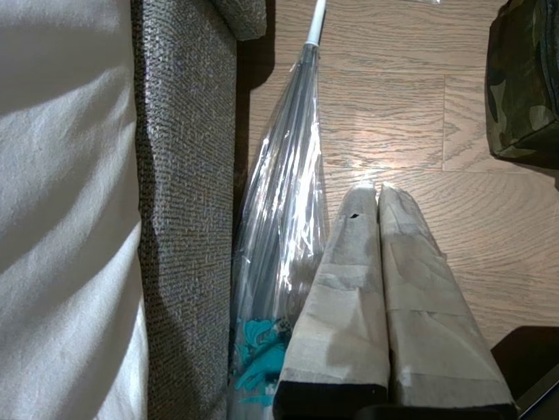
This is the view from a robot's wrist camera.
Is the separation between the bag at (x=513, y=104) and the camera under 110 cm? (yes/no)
Yes.

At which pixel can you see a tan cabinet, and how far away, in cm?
No tan cabinet in view, so I can't say.

